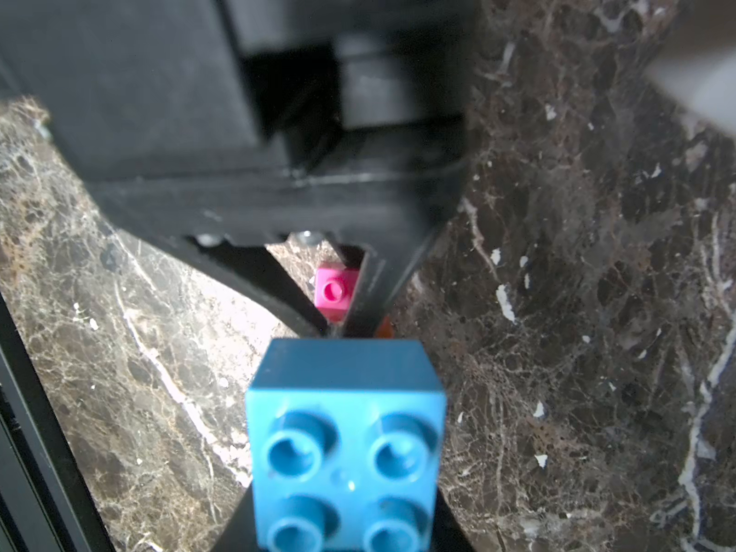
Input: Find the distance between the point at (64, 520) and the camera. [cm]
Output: 16.4 centimetres
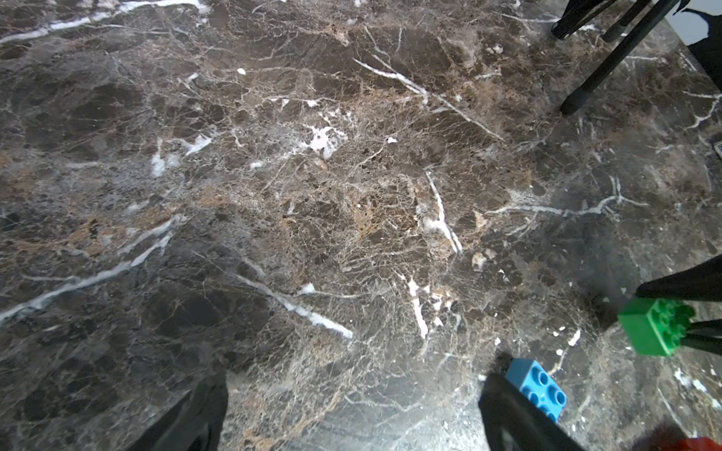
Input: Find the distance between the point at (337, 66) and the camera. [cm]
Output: 26.2 centimetres
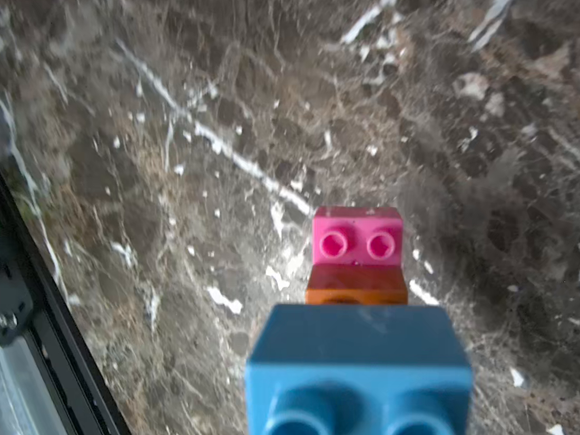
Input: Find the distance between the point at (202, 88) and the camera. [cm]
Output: 26.5 centimetres
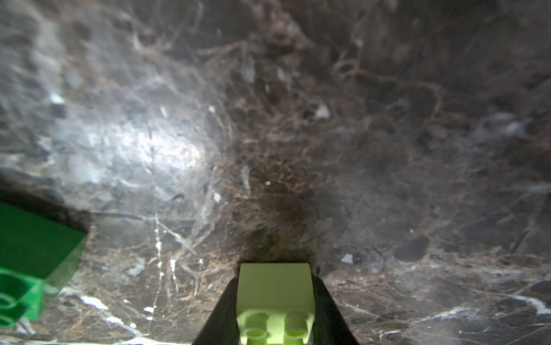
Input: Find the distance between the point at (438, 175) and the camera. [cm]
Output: 7.0 centimetres
